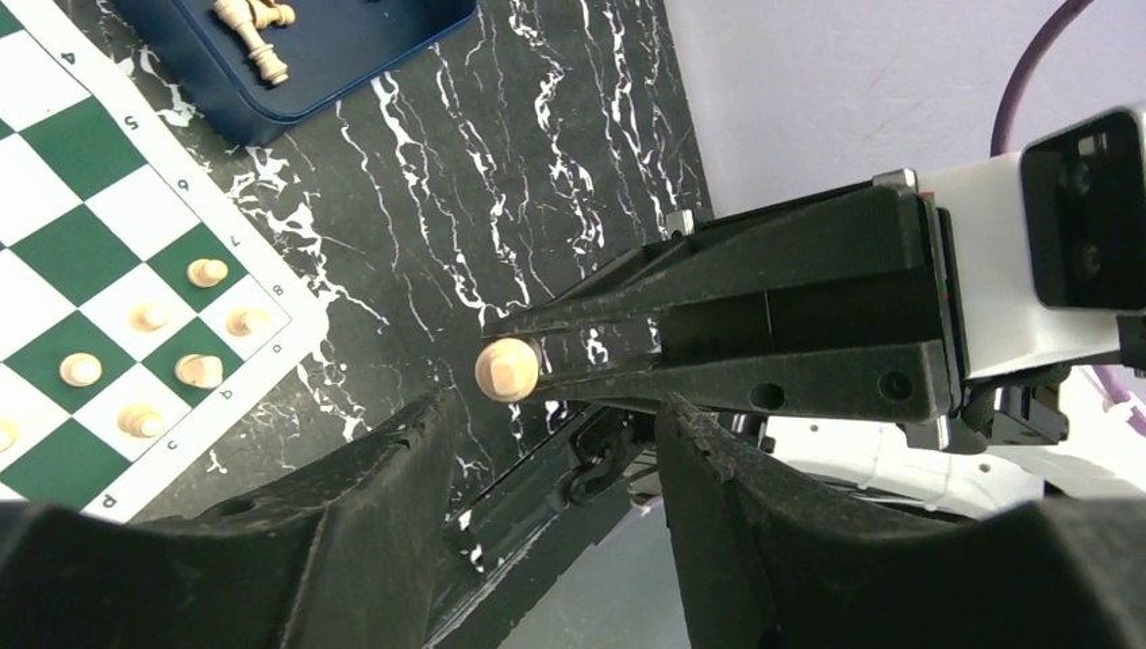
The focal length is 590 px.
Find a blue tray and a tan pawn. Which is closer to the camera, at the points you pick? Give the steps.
Blue tray: at (347, 39), depth ≈ 38.2 cm
Tan pawn: at (507, 368), depth ≈ 16.6 cm
Comparison: 16.6 < 38.2
Closer to the camera: tan pawn
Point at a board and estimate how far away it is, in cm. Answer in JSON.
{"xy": [116, 212], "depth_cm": 29.4}
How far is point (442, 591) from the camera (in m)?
0.440
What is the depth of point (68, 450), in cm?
28.1
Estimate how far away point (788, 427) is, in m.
0.480
